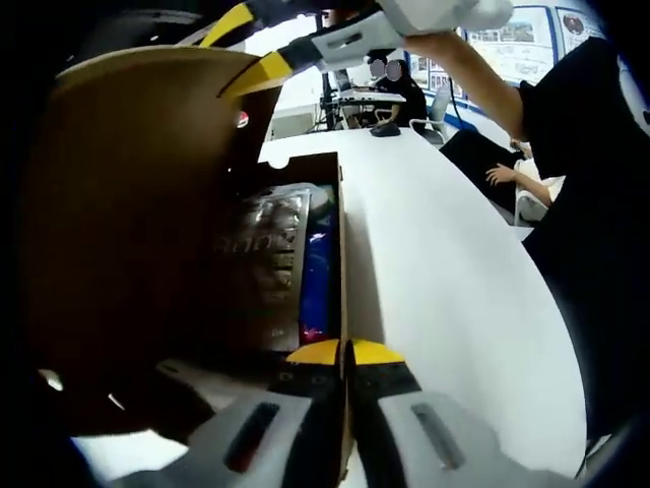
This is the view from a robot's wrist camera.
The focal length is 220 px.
Query: Depth estimate for the point at column 324, row 336, please. Answer in cm.
Result: 12.6 cm.
Query: Find the depth of the point at column 231, row 226. Answer in cm.
Result: 19.9 cm.
Query: The point at column 293, row 138 from the point at column 231, row 226, distance? Answer in cm.
Result: 58.3 cm.
Query: The point at column 269, row 285 — depth? Answer in cm.
Result: 15.0 cm.
Query: Hey, which is nearer the camera, the point at column 366, row 360 or the point at column 243, row 339?
Result: The point at column 366, row 360.
Query: how far away is the point at column 446, row 224 from the camera in this shot
Answer in cm.
Result: 26.8 cm.
Query: How far from the camera would you say the point at column 293, row 138 is? Answer in cm.
Result: 66.1 cm.
